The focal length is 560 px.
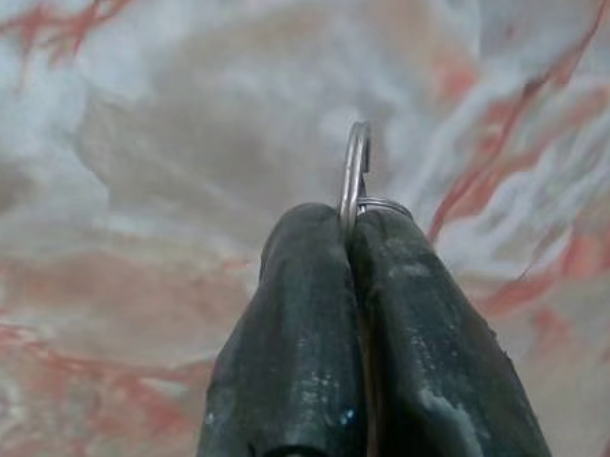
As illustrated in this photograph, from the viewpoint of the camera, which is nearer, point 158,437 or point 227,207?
point 227,207

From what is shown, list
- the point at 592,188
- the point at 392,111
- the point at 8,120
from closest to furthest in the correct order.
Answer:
the point at 8,120
the point at 392,111
the point at 592,188

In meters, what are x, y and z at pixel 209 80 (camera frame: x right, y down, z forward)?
(-0.043, -0.066, 0.246)

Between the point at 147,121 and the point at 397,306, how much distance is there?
0.210 metres

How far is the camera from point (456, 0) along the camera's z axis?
249 millimetres

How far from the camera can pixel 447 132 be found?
0.930 ft

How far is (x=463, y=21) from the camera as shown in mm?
255

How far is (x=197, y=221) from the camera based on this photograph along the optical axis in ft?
0.916

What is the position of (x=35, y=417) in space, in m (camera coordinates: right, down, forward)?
(-0.162, 0.113, 0.330)

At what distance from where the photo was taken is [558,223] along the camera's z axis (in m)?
0.329

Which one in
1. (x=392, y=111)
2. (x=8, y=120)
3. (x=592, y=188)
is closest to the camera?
(x=8, y=120)

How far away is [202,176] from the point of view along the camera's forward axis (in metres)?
0.268

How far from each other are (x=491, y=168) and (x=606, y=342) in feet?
0.627

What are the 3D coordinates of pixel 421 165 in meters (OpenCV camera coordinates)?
(0.061, -0.033, 0.291)

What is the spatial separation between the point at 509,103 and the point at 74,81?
20.7 centimetres

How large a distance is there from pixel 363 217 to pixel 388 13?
0.185 metres

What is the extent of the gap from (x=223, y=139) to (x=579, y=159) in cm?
19.8

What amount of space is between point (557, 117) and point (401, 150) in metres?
0.086

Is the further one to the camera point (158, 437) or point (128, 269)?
point (158, 437)

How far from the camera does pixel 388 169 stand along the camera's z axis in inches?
11.33

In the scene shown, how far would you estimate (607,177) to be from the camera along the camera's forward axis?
318mm

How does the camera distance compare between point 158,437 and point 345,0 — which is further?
point 158,437

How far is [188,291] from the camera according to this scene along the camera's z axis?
0.300 meters
